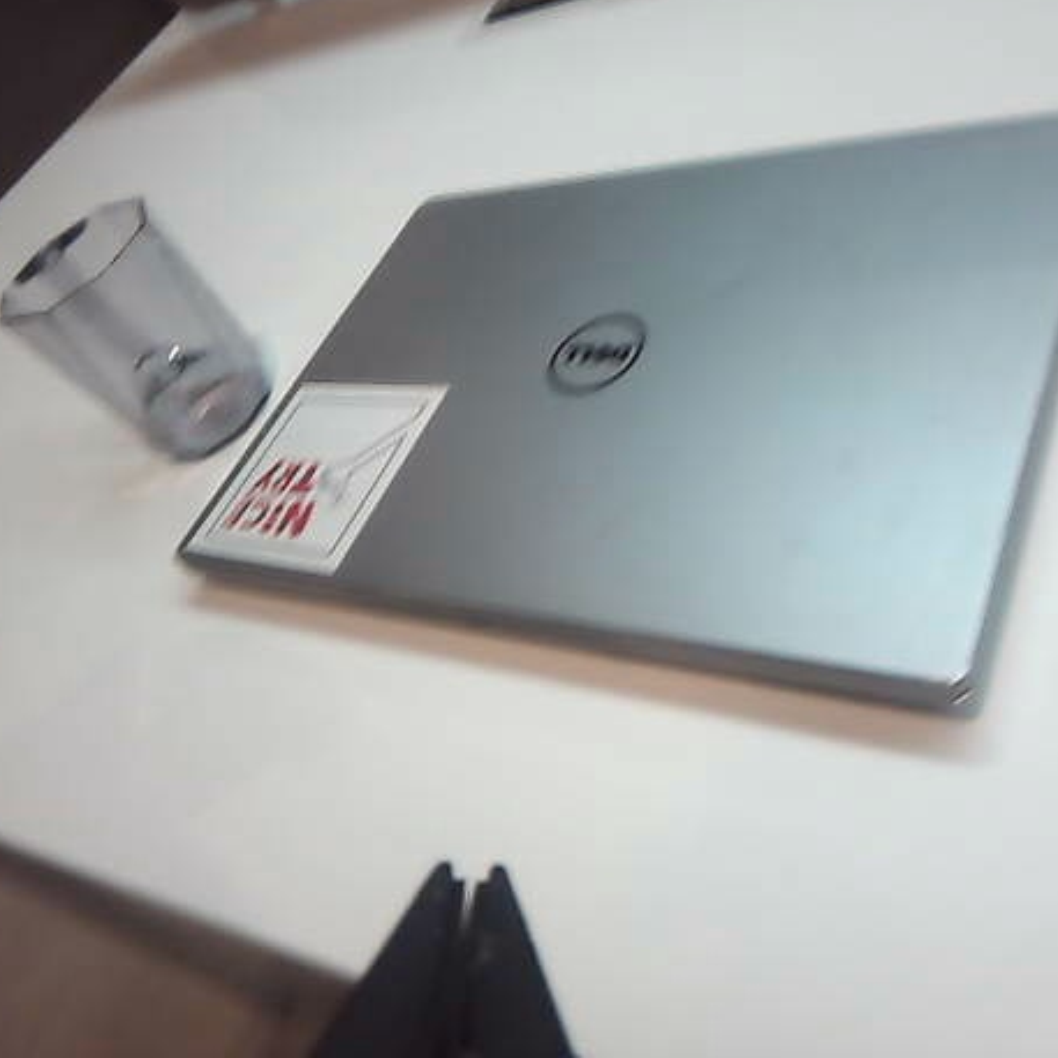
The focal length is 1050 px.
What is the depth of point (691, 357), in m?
0.377
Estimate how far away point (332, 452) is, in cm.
44.0
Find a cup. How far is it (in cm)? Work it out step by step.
Pixel: (119, 311)
Endpoints: (55, 240), (216, 448)
Size in the image = √((216 - 55)² + (448 - 240)²) = 263 px
Real size ≈ 12.2 cm
Distance = focal length · real size / size in the image = 1050 · 12.2 / 263 = 48.7 cm
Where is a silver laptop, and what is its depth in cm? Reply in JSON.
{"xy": [704, 415], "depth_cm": 35.6}
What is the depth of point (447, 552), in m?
0.371
